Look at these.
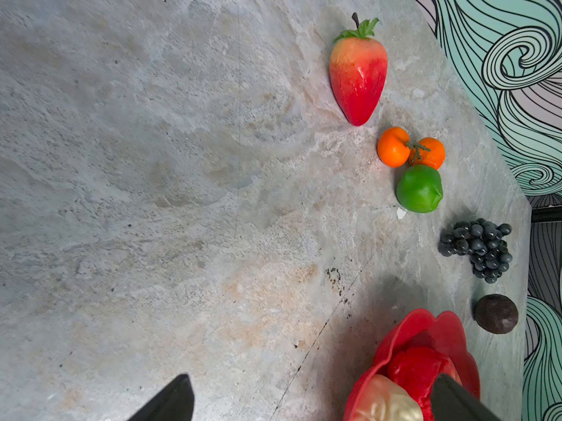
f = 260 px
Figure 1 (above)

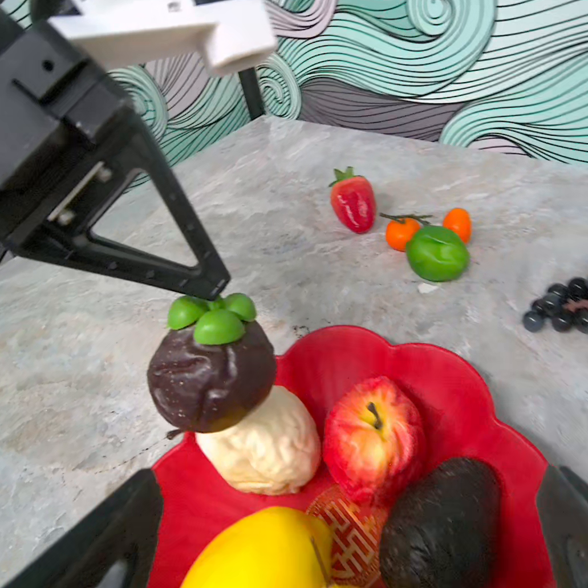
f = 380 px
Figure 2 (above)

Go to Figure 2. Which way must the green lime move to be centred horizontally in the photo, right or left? Left.
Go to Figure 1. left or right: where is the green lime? Right.
